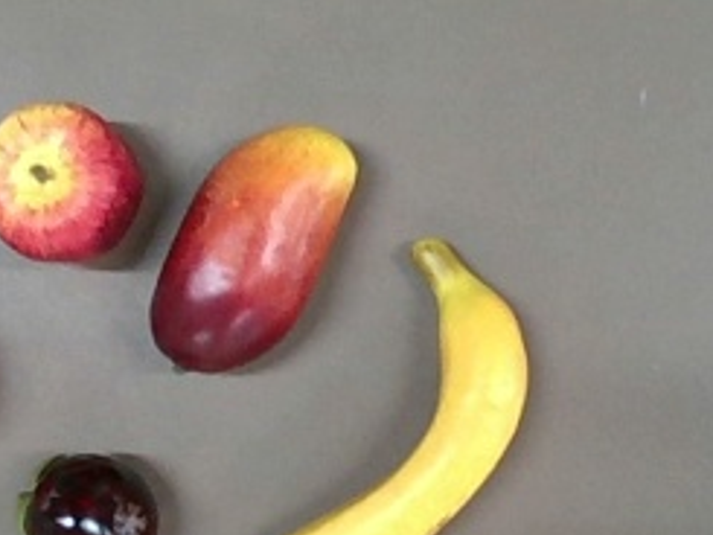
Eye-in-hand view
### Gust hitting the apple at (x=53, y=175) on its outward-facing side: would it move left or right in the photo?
right

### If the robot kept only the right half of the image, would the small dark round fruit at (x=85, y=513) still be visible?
no

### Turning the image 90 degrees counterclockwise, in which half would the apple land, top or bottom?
bottom

